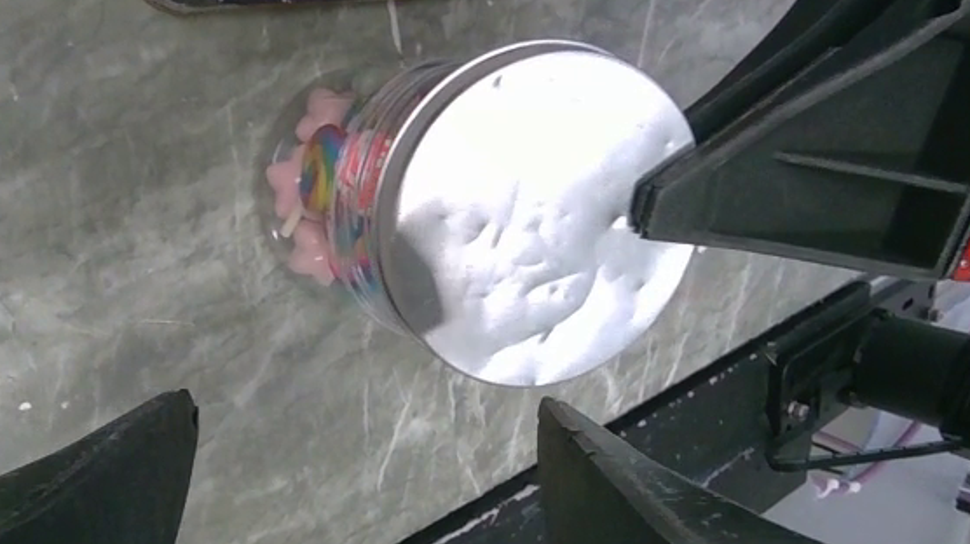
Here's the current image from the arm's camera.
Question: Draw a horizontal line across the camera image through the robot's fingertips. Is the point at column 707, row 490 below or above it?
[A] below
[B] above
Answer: [A]

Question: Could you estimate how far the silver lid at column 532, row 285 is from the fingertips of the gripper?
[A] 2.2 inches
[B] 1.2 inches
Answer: [A]

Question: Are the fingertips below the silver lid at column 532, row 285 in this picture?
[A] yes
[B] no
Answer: [A]

